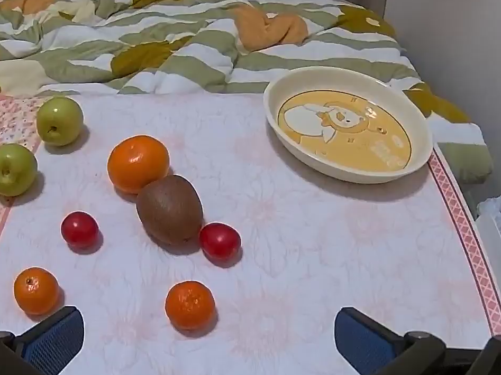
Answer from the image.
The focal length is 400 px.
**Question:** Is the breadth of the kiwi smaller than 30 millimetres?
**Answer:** no

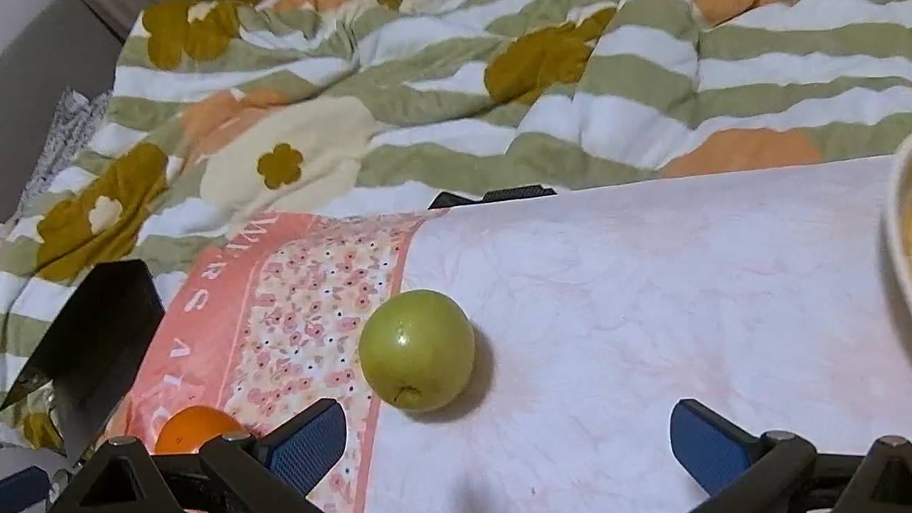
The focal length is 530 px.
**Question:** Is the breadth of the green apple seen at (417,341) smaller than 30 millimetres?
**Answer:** no

